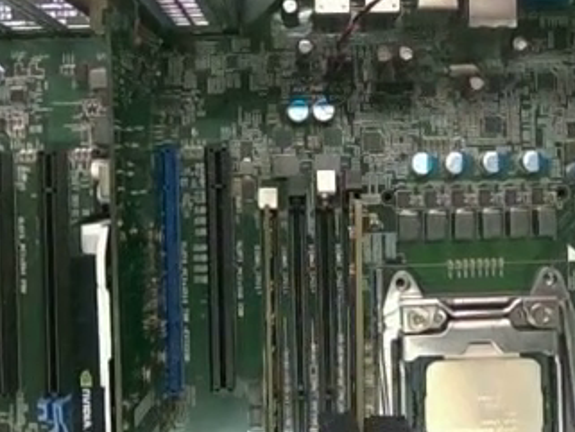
Q1. how much behind pixel 128,368 is pixel 323,86
Use meters. Answer in a sentence.
A1. Compared with pixel 128,368, pixel 323,86 is farther from the lens by 0.059 m.

Q2. Can you measure the processor at 484,406 to pixel 301,137? Use meters. Answer in a sentence.
A2. The 3D distance between the processor at 484,406 and pixel 301,137 comes to 0.120 m.

Q3. In this picture, how far from the camera is the processor at 484,406? Use meters. Answer in a sentence.
A3. The processor at 484,406 is at a depth of 0.263 m.

Q4. distance from pixel 128,368 to pixel 308,339? Use meters. Tell me briefly.
A4. Straight-line distance, pixel 128,368 to pixel 308,339: 0.082 m.

